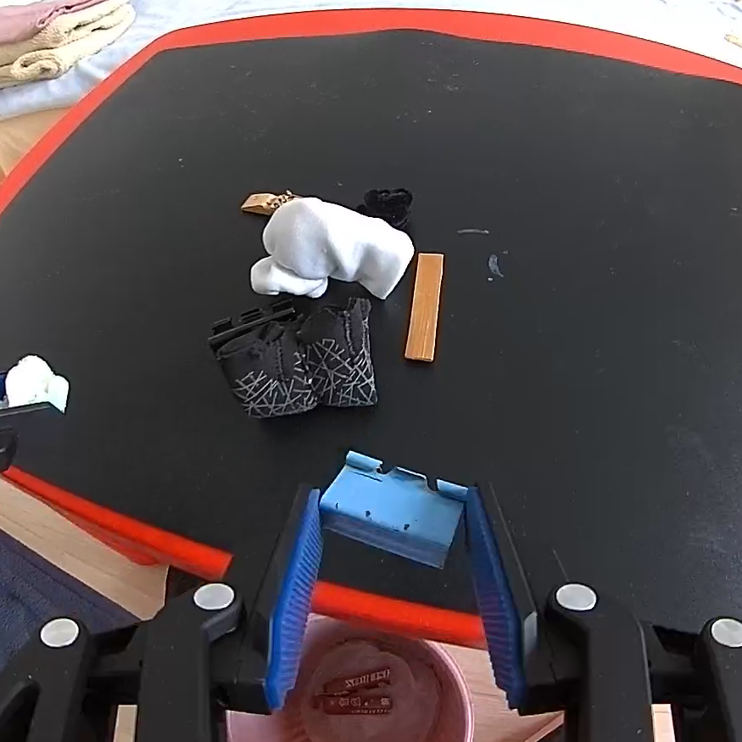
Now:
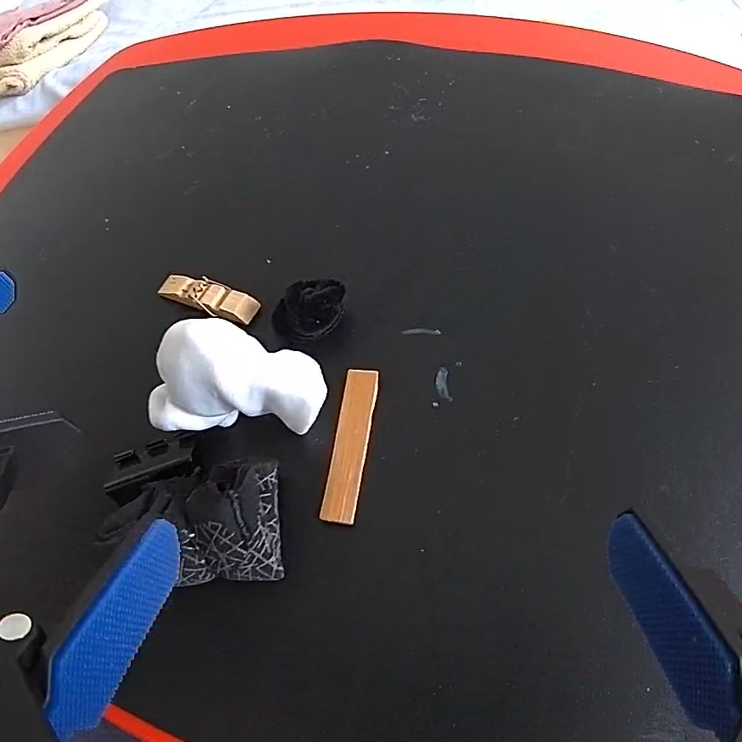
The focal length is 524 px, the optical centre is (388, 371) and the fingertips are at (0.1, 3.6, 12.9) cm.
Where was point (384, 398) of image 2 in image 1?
[449, 274]
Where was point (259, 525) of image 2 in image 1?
[363, 347]
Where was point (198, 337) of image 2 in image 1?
[312, 205]
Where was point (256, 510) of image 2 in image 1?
[361, 334]
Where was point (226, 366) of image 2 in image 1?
[335, 228]
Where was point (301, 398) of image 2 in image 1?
[395, 255]
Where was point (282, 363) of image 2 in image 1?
[380, 228]
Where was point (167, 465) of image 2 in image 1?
[271, 318]
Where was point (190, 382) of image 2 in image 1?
[303, 240]
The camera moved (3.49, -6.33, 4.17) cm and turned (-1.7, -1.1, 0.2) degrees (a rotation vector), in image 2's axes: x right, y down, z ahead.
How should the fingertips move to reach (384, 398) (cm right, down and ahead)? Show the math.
In image 1: (449, 274)
Lens distortion: small
With the camera's turn undone = (449, 274) rotated by (1.7, 1.1, -0.2) degrees = (459, 257)
Parallax in y = 257 − 398 = -141 px
Pixels from centre = 257 − 371 = -114 px
Depth = (focal length × move down − pixels from centre × move ahead) / parallax = (524 × (-6.33) − (-114) × 4.17) / (-141) = (-3316.92 − (-475.38)) / (-141) = -2841.54 / (-141) = 20.2 cm
Right of the camera = (x − centre x) × depth / focal length = (384 − 388) × 20.2 / 524 = -0.2 cm
Down from the camera = (y − centre y) × depth / focal length = (398 − 371) × 20.2 / 524 = 1.0 cm
Offset = (right, down, depth) − fingertips = (-0.2, 1.0, 20.2) − (0.1, 3.6, 12.9) = (-0.3, -2.6, 7.3) cm
Would closing now pinch that exact spot? no
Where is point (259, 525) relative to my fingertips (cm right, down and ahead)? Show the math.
In image 1: (363, 347)
Lens distortion: small
With the camera's turn undone = (363, 347) rotated by (1.7, 1.1, -0.2) degrees = (373, 331)
Parallax in y = 331 − 525 = -194 px
Pixels from centre = 331 − 371 = -40 px
Depth = (focal length × move down − pixels from centre × move ahead) / parallax = (524 × (-6.33) − (-40) × 4.17) / (-194) = (-3316.92 − (-166.8)) / (-194) = -3150.12 / (-194) = 16.2 cm
Right of the camera ≈ -4.2 cm
Down from the camera ≈ 5.0 cm
Offset = (right, down, depth) − fingertips = (-4.2, 5.0, 16.2) − (0.1, 3.6, 12.9) = (-4.3, 1.4, 3.3) cm
Would closing now pinch that exact spot? no
